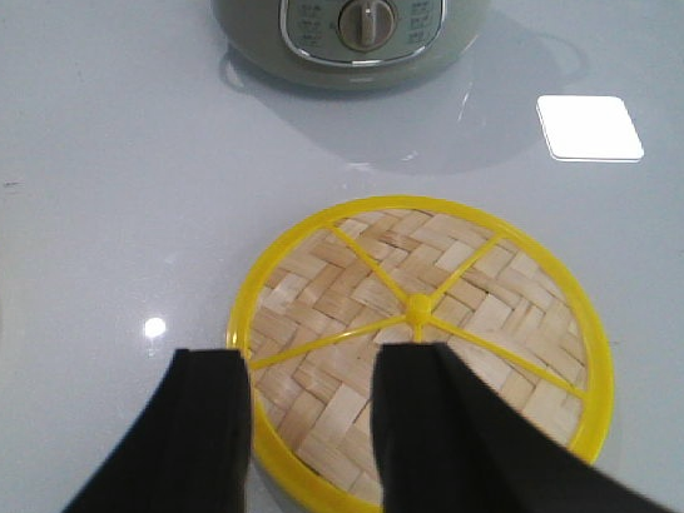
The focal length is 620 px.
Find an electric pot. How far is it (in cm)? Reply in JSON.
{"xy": [328, 13], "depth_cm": 44.1}
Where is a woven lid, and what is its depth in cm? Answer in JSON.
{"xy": [376, 270], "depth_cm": 36.8}
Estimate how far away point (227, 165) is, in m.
0.48
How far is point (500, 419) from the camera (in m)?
0.08
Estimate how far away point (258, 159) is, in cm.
48.0
